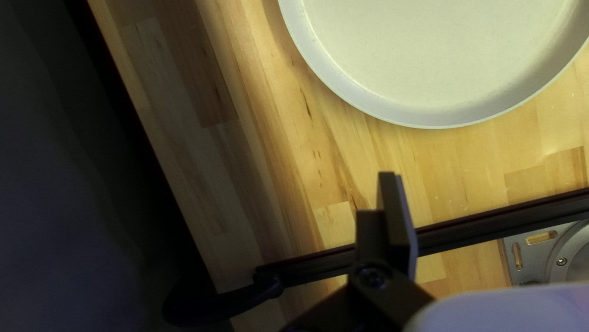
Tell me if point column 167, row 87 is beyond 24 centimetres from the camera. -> Yep.
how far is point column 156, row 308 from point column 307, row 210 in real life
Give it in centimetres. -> 20.7
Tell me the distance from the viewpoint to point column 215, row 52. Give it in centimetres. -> 39.0
